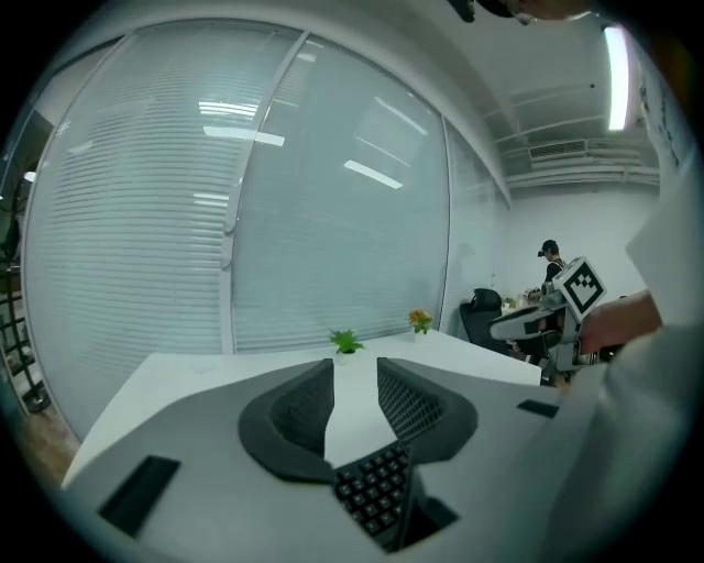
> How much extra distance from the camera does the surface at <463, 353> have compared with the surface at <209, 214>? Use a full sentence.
Seen from the camera, the surface at <463, 353> lies further off than the surface at <209, 214> by about 20.6 cm.
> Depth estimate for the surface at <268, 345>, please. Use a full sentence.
The surface at <268, 345> lies at roughly 49.0 cm from the camera.
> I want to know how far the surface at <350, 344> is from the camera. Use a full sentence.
Relative to the camera, the surface at <350, 344> sits at a depth of 46.3 cm.
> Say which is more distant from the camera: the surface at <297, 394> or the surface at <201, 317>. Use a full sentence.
Of the surface at <297, 394> and the surface at <201, 317>, the more distant from the viewpoint is the surface at <201, 317>.
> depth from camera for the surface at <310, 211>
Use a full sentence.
In this image, the depth of the surface at <310, 211> is roughly 52.1 cm.
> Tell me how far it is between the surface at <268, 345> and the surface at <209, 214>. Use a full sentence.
distance from the surface at <268, 345> to the surface at <209, 214> is roughly 44.0 cm
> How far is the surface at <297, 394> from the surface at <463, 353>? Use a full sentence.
The direct distance between the surface at <297, 394> and the surface at <463, 353> works out to 74.0 cm.
